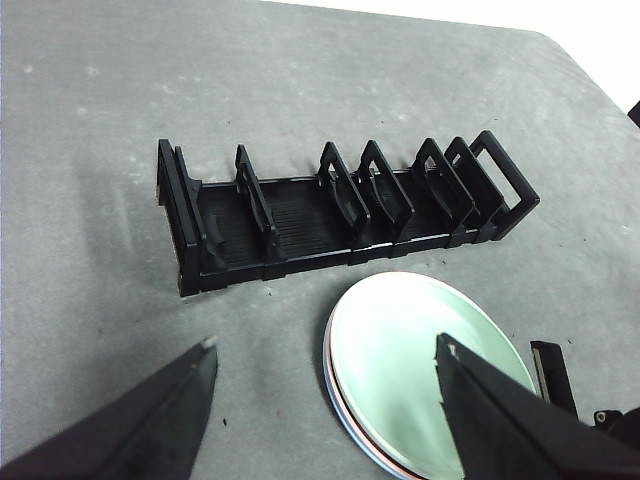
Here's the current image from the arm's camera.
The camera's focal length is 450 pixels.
Looking down the gripper's axis, the fingertips are behind the green plate at (390, 317) by 29.2 centimetres.
The black dish rack at (245, 229) lies to the gripper's left.
Along where the gripper points, the separation between its tips and the black dish rack at (245, 229) is 33.5 centimetres.
The left-right offset of the green plate at (390, 317) with respect to the end effector is 6.2 centimetres to the right.
